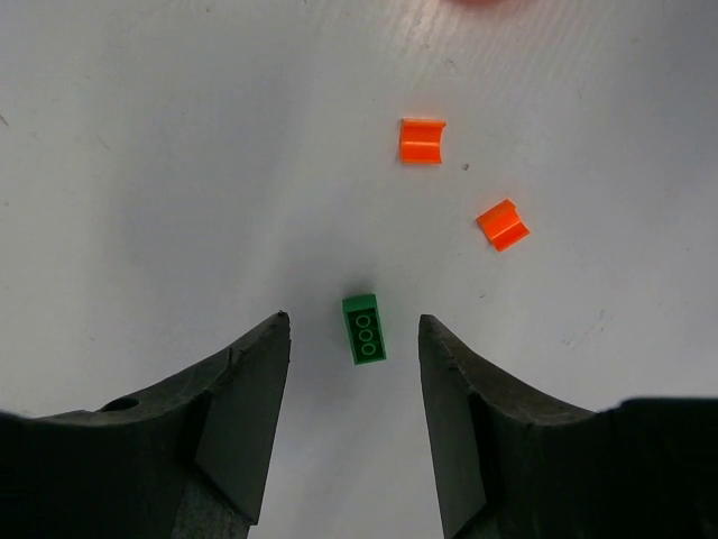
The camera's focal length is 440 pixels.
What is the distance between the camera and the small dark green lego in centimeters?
20.5 centimetres.
